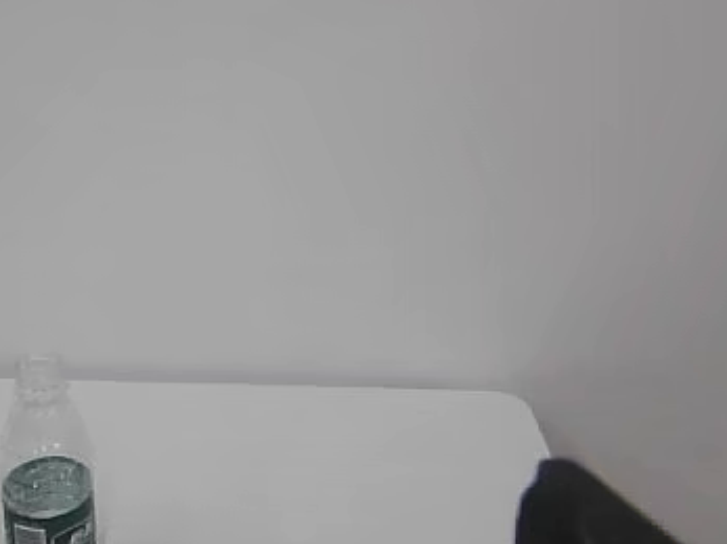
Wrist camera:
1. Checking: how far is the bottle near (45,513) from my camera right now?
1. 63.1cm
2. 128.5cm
1.
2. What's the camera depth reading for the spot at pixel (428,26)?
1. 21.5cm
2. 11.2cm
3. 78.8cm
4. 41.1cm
3.
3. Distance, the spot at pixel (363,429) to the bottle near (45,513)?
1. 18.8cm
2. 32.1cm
2.
